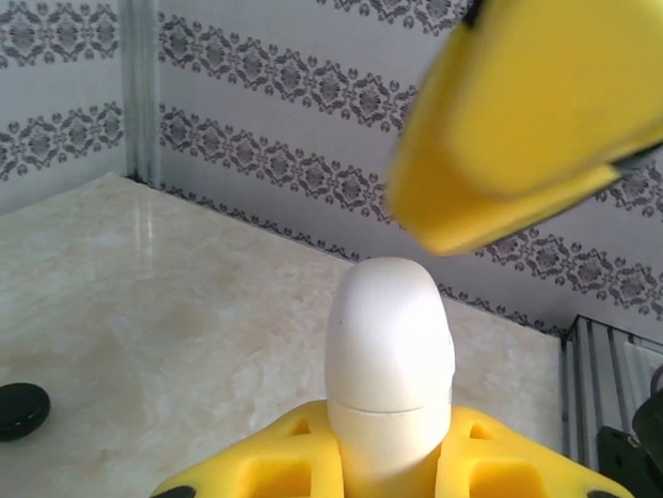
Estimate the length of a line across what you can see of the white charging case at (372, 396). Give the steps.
Actual size ~ 1.9 cm
Endpoints: (328, 396), (450, 396)
Size in pixels = 450 - 328 = 122 px
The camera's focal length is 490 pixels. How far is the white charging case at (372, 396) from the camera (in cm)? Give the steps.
Depth = focal length * actual size / size in pixels = 490 * 1.9 / 122 = 7.6 cm
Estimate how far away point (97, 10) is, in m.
0.641
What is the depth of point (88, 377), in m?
0.427
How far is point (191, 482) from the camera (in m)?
0.064
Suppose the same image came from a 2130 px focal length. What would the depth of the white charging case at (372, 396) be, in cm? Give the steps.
Depth = focal length * actual size / size in pixels = 2130 * 1.9 / 122 = 33.2 cm
